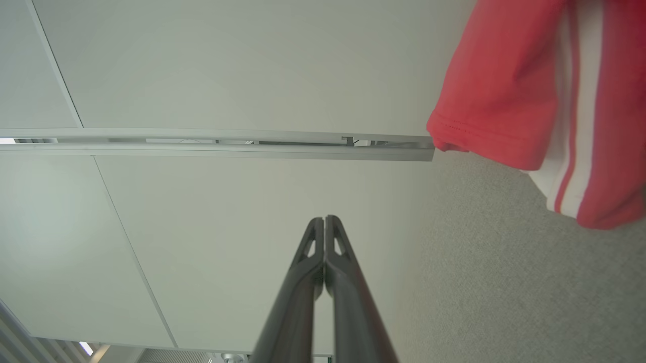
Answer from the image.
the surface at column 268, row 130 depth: 724 mm
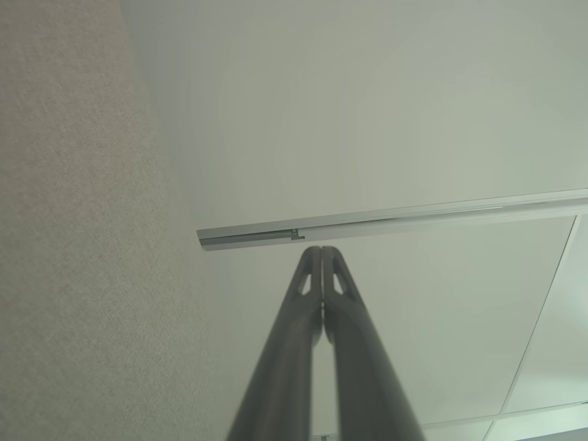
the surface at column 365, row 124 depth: 665 mm
